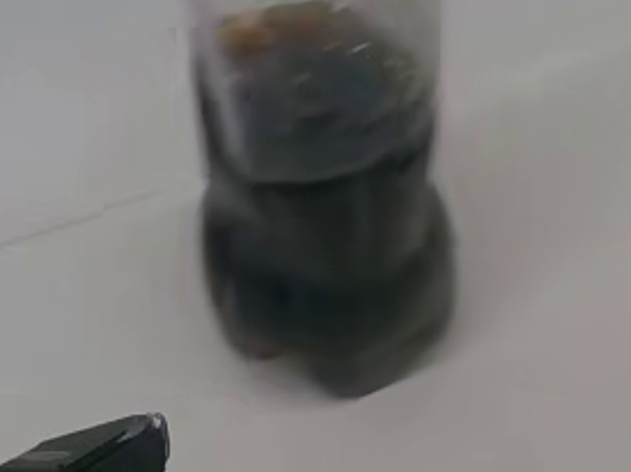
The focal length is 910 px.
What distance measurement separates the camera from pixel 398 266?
0.19m

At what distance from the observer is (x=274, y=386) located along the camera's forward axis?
202 millimetres

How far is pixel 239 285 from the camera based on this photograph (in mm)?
198

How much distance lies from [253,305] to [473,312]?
0.05 metres

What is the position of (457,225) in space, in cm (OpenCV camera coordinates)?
(3.7, -0.2, 23.6)

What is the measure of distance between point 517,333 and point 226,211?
72 mm

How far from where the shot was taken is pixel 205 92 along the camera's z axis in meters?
0.18

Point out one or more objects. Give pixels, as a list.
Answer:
- drink (324, 246)

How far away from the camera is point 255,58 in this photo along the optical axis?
167 millimetres

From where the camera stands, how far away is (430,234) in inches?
7.94

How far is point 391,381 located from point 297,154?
0.06m

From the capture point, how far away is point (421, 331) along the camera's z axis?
0.21 m

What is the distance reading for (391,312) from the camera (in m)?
0.20

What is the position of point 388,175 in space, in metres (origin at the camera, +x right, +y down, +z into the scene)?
(0.014, -0.011, 0.179)
